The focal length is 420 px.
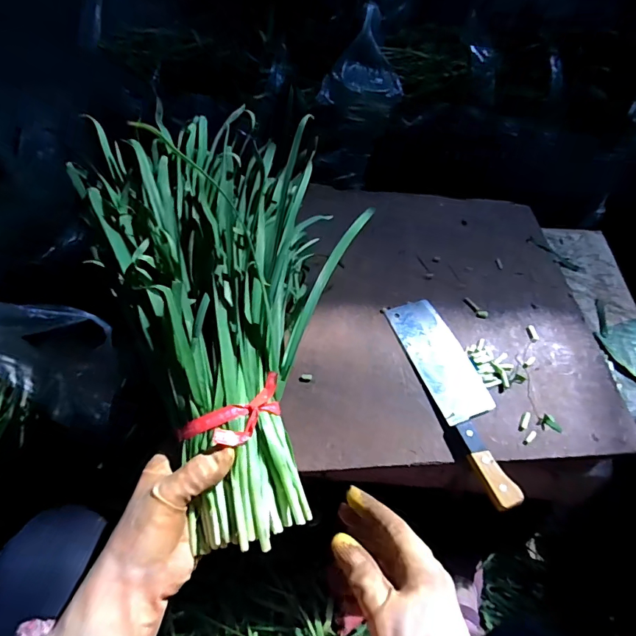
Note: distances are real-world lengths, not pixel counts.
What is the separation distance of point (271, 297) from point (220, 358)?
0.083 m

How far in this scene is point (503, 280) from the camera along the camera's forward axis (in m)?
0.619

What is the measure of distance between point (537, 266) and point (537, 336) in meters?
0.127

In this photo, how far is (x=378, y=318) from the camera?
1.878 feet

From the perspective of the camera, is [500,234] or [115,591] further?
[500,234]

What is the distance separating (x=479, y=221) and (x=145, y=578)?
2.094 ft

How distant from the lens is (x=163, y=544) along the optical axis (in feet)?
0.983

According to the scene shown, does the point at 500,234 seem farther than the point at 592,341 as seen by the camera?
Yes

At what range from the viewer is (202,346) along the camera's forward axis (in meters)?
0.338

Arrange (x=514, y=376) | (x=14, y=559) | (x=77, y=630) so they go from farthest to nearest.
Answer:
(x=514, y=376) > (x=14, y=559) > (x=77, y=630)

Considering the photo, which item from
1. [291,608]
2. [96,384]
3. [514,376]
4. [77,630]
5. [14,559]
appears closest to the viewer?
[77,630]

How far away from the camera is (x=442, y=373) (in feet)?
1.729

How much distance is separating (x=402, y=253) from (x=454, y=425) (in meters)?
0.266

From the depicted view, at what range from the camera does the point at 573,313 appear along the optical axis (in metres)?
0.596

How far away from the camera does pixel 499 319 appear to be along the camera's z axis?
58.2cm

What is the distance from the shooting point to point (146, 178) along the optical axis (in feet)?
1.204

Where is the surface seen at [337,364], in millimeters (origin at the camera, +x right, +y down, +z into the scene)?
(25, 60, 536)

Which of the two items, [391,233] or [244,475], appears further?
[391,233]

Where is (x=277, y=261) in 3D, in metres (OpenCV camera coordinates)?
(-0.038, -0.053, 0.393)

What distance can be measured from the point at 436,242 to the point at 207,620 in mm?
658

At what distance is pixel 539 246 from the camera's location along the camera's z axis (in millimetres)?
651

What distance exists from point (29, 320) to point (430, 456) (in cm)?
56.3

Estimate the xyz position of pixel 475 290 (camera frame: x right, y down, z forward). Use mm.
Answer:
(226, -40, 605)
